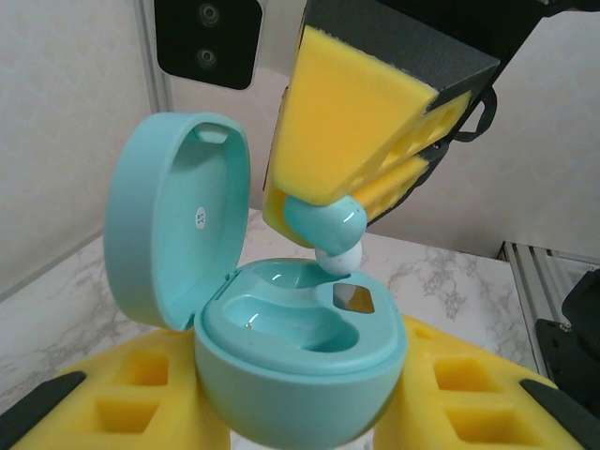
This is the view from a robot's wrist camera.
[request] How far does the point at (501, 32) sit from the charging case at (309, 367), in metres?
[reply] 0.112
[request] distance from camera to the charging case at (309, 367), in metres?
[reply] 0.052
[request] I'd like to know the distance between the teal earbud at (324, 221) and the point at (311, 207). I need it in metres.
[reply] 0.005
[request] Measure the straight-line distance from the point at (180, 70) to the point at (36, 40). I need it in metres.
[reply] 0.518
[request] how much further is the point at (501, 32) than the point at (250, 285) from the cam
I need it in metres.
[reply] 0.028
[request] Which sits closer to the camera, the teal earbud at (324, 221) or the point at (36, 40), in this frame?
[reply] teal earbud at (324, 221)
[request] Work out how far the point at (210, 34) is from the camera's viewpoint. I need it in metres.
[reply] 0.146
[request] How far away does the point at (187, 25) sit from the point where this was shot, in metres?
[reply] 0.144
